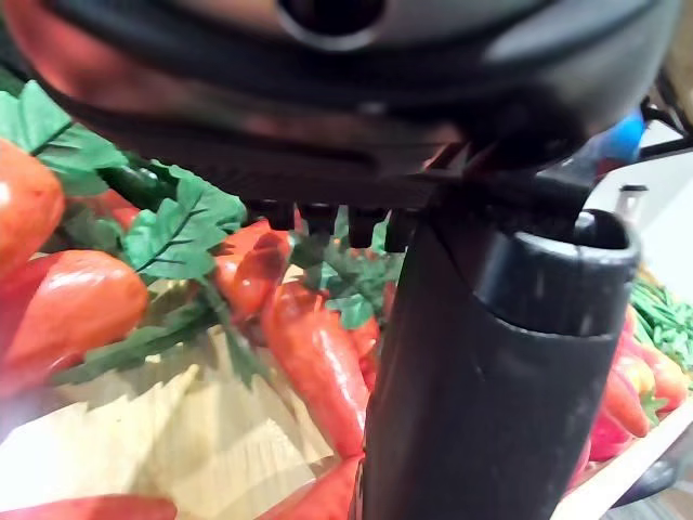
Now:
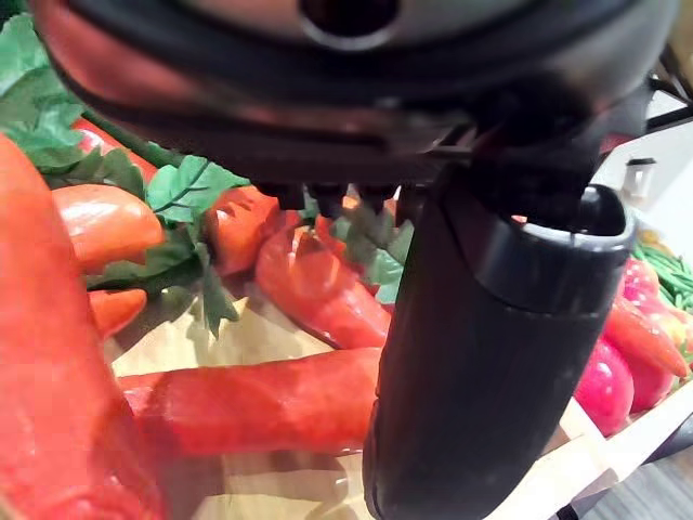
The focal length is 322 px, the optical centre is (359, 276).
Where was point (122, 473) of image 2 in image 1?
out of view
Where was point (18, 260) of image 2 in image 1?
out of view
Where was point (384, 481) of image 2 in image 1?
out of view
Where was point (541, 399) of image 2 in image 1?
on the gripper
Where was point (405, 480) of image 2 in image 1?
out of view
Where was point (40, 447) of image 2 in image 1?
out of view
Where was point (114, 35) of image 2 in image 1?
on the gripper
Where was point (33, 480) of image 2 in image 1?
out of view
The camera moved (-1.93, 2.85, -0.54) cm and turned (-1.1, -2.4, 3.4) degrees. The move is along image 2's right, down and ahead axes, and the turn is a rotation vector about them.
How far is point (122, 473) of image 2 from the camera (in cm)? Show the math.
In image 1: out of view, so can't triangulate
Depth ≈ 7.4 cm
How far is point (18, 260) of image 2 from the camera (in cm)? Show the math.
In image 1: out of view, so can't triangulate
Depth ≈ 7.0 cm
